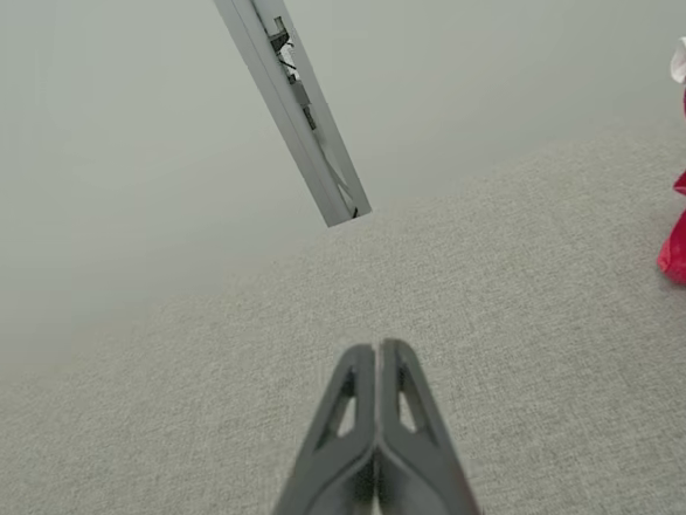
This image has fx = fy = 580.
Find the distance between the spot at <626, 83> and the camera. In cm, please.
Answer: I'd say 71.3 centimetres.
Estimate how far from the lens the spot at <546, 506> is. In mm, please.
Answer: About 187 millimetres.
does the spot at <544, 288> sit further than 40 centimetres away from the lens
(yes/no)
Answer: No.
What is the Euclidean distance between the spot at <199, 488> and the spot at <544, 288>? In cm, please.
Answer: That's roughly 19.1 centimetres.
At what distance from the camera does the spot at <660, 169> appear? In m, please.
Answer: Roughly 0.342 metres.
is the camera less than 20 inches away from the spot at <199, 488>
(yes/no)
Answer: Yes.
